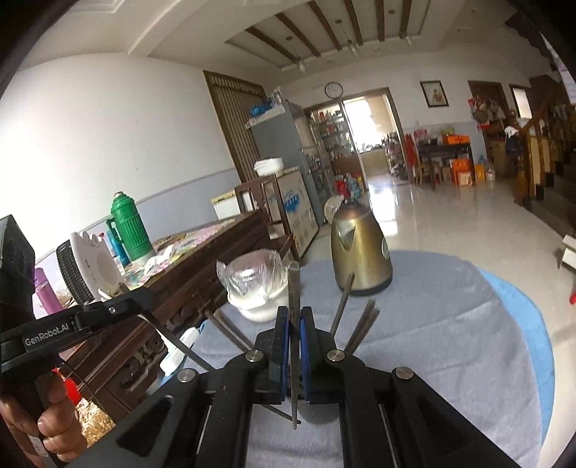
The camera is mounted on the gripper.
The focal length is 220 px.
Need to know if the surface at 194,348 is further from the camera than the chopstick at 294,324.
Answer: Yes.
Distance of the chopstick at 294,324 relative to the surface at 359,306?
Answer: 42.5cm.
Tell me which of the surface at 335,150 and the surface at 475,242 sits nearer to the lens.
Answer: The surface at 475,242.
